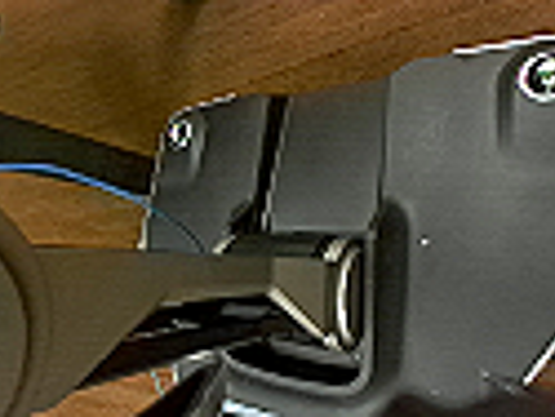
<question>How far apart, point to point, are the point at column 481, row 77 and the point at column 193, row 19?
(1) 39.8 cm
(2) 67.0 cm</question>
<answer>(2) 67.0 cm</answer>
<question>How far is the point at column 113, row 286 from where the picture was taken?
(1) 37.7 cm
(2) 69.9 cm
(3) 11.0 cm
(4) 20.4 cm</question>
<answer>(4) 20.4 cm</answer>
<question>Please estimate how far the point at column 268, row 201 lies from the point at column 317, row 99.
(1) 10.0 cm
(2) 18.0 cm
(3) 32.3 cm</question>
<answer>(2) 18.0 cm</answer>
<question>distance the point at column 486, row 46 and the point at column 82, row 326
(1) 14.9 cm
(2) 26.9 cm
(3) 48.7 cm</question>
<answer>(3) 48.7 cm</answer>
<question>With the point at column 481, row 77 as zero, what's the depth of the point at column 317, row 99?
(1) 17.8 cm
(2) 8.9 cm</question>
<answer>(1) 17.8 cm</answer>
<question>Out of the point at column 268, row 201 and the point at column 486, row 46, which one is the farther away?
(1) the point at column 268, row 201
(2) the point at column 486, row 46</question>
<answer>(1) the point at column 268, row 201</answer>
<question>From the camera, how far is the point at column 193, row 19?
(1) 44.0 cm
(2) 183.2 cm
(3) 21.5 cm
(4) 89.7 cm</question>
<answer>(4) 89.7 cm</answer>
